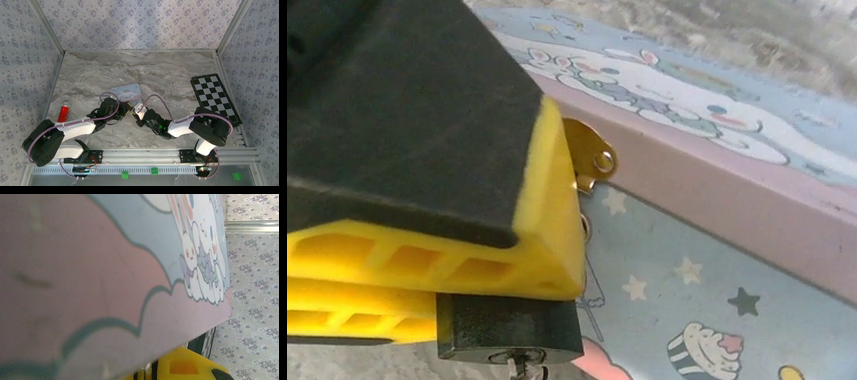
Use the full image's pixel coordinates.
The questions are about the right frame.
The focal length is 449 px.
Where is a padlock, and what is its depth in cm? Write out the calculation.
Position in the image: (509, 329)
Edges: (437, 327), (580, 333)
Apparent size = √((580 − 437)² + (333 − 327)²) = 143 px
Physical size ≈ 2.8 cm
Depth = focal length × physical size ÷ apparent size = 449 × 2.8 ÷ 143 = 8.8 cm
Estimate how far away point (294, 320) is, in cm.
8.2
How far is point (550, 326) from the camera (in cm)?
8.7
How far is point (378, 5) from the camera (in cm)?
6.8
